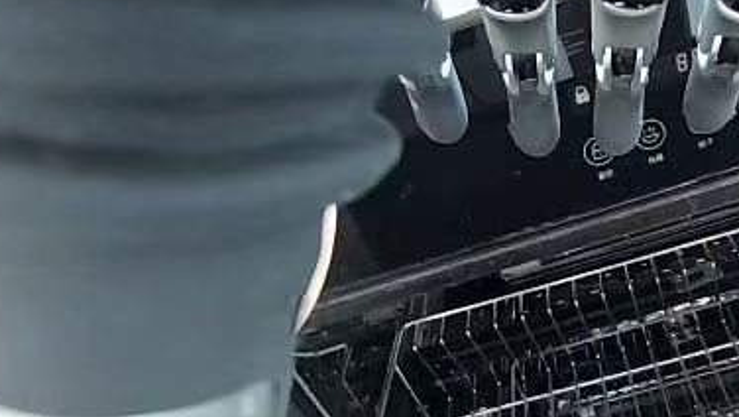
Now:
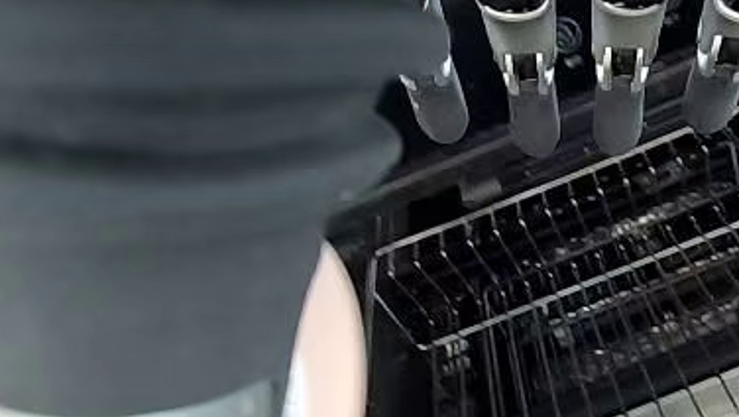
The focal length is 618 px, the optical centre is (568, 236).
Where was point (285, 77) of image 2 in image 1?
on the gripper
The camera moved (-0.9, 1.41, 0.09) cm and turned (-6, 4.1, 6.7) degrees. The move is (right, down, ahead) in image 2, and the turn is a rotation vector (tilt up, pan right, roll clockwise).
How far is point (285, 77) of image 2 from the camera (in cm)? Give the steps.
Same point in image 1: it moves with the camera, so can't triangulate
Estimated depth ≈ 5.1 cm
